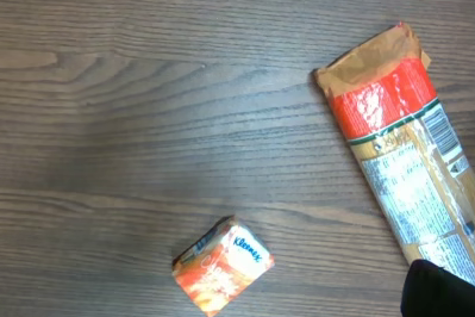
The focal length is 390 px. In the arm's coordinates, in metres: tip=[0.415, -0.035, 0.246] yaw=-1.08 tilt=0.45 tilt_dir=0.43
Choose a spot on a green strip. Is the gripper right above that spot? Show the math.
Green strip: at (432, 104)
Going straight down, the gripper lands at: (182, 182)
Error right in the picture ~ 0.209 m
Error up in the picture ~ 0.071 m
Picture right, in the arm's axes = (cos(yaw), sin(yaw)) = (cos(-1.08), sin(-1.08)) = (0.471, -0.882)
Picture up, in the arm's axes = (-sin(yaw), cos(yaw)) = (0.882, 0.471)
Move = error right * picture right + error up * picture up = 0.209 * (0.471, -0.882) + 0.071 * (0.882, 0.471) = (0.161, -0.151) m
Goal = tip + move = (0.415, -0.035) + (0.161, -0.151) = (0.576, -0.186) m
Length of the move = sqrt(0.161**2 + (-0.151)**2) = 0.221 m
Lined up (within 0.02 m)? 0.221 >= 0.02, so no
